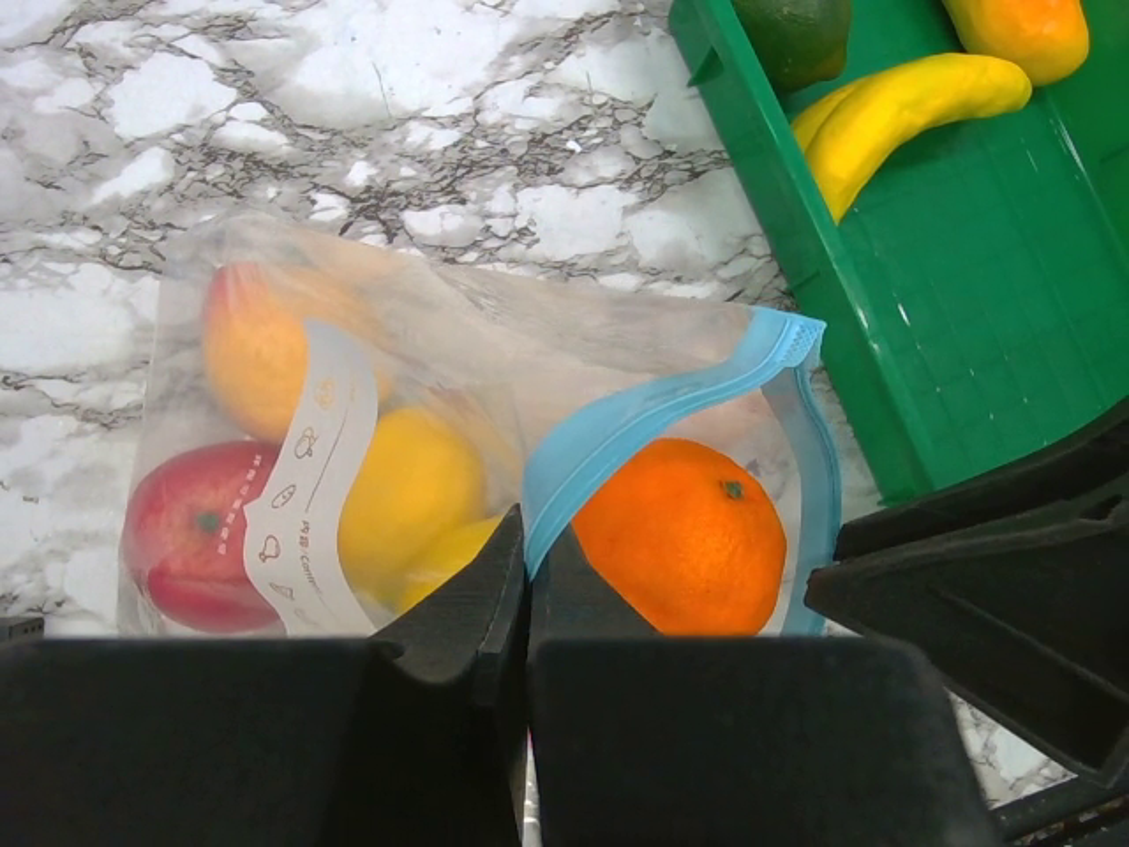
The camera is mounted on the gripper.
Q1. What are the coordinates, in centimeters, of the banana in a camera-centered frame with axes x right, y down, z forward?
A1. (15.6, -15.2, 32.3)

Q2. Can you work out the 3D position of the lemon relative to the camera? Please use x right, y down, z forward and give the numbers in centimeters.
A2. (-6.3, 2.5, 27.0)

